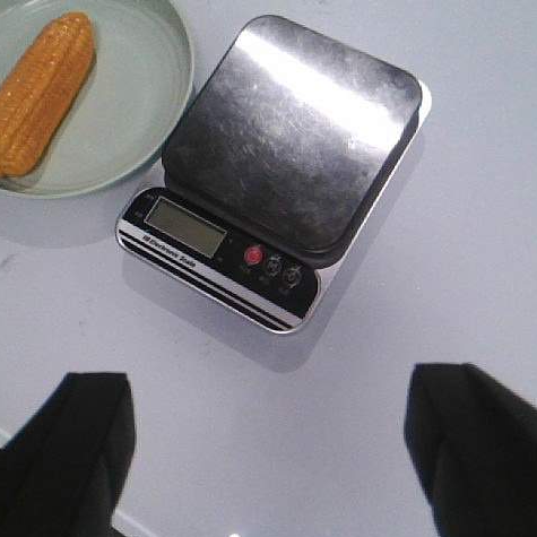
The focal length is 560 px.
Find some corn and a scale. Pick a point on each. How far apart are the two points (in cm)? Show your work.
Corn: at (15, 127), depth ≈ 38.0 cm
Scale: at (280, 157), depth ≈ 36.4 cm
Offset in the image plane ≈ 18.1 cm
Depth offset = 38.0 − 36.4 = 1.6 cm
Total distance = √(offset in the image plane² + depth offset²) = √(18.1² + 1.6²) = 18.2 cm
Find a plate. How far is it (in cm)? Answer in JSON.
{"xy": [130, 102], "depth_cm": 42.4}
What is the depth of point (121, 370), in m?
0.37
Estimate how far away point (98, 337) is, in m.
0.38
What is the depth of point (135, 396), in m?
0.36
